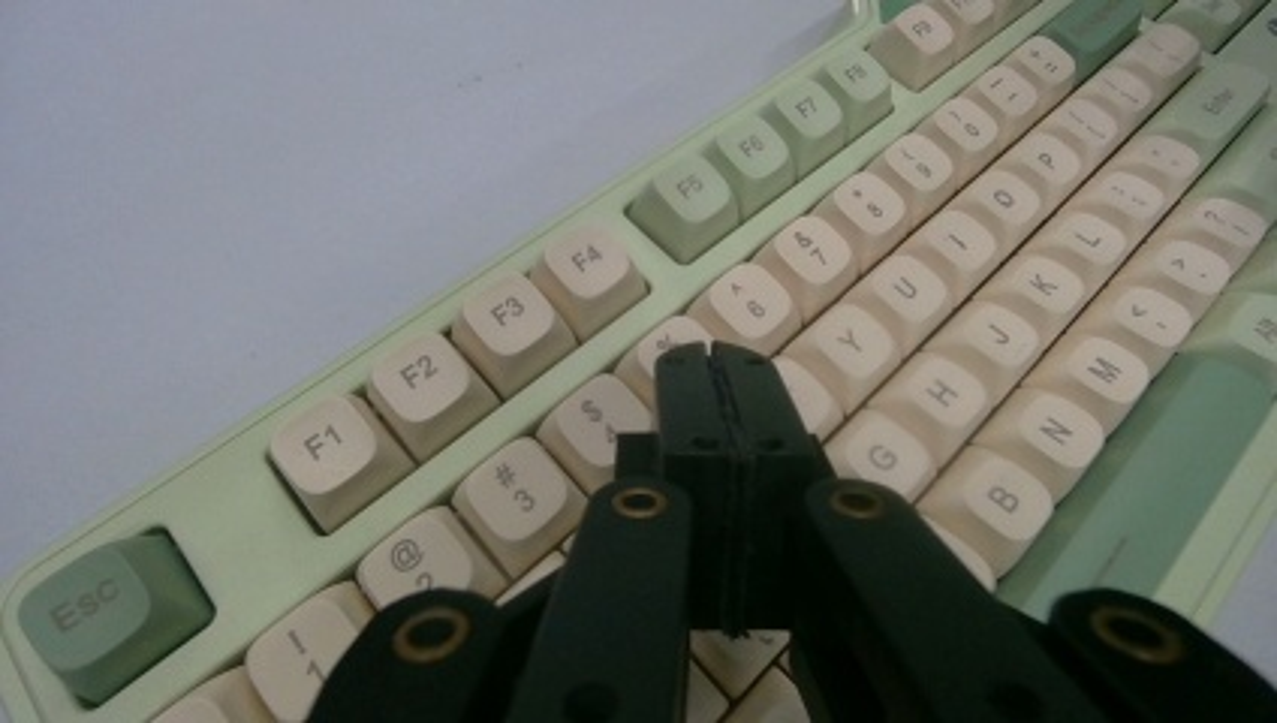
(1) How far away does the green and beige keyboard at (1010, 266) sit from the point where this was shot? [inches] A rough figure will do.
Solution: 6 inches
